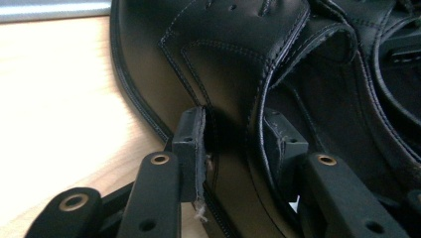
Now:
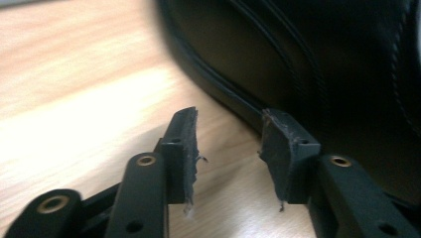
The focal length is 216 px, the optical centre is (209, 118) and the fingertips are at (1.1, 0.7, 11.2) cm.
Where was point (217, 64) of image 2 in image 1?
[150, 100]
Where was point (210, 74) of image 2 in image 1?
[144, 109]
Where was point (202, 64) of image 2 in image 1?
[140, 100]
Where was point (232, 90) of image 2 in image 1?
[157, 124]
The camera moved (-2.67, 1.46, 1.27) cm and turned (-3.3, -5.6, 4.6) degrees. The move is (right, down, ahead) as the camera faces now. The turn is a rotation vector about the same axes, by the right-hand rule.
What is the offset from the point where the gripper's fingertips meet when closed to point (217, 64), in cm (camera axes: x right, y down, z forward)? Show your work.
Match in image 1: (150, 100)
Lens distortion: small
With the camera's turn undone = (150, 100) rotated by (3.3, 5.6, -4.6) degrees = (170, 92)
Shift in x = 170 - 217 = -47 px
Pixels from centre = 170 - 209 = -39 px
Depth = (focal length · move right - pixels from centre · move ahead) / shift = (216 · (-2.67) - (-39) · 1.27) / (-47) = (-576.72 - (-49.53)) / (-47) = -527.19 / (-47) = 11.2 cm
Right of the camera = (x - centre x) · depth / focal length = (217 - 209) · 11.2 / 216 = 0.4 cm
Down from the camera = (y - centre y) · depth / focal length = (64 - 118) · 11.2 / 216 = -2.8 cm
From the fingertips = (right, down, depth) - fingertips = (0.4, -2.8, 11.2) - (1.1, 0.7, 11.2) = (-0.7, -3.5, 0.0) cm
Between the fingers? no
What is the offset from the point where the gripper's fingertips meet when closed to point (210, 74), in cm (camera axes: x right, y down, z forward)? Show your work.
Match in image 1: (144, 109)
Lens distortion: small
With the camera's turn undone = (144, 109) rotated by (3.3, 5.6, -4.6) degrees = (165, 101)
Shift in x = 165 - 210 = -45 px
Pixels from centre = 165 - 209 = -44 px
Depth = (focal length · move right - pixels from centre · move ahead) / shift = (216 · (-2.67) - (-44) · 1.27) / (-45) = (-576.72 - (-55.88)) / (-45) = -520.84 / (-45) = 11.6 cm
Right of the camera = (x - centre x) · depth / focal length = (210 - 209) · 11.6 / 216 = 0.1 cm
Down from the camera = (y - centre y) · depth / focal length = (74 - 118) · 11.6 / 216 = -2.4 cm
From the fingertips = (right, down, depth) - fingertips = (0.1, -2.4, 11.6) - (1.1, 0.7, 11.2) = (-1.0, -3.1, 0.4) cm
Between the fingers? no
